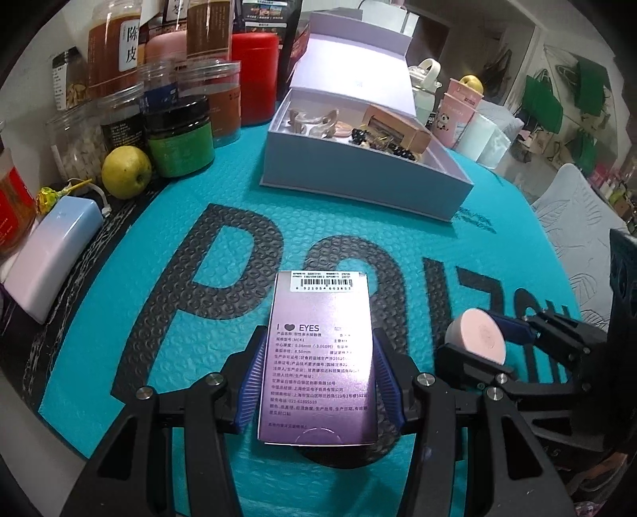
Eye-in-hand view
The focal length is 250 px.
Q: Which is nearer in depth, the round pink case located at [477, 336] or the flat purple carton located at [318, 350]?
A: flat purple carton
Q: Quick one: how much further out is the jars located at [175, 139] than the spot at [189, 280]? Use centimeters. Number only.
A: 3.0
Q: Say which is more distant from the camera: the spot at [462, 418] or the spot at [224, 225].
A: spot at [224, 225]
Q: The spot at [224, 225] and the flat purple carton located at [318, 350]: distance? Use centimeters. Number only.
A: 13.1
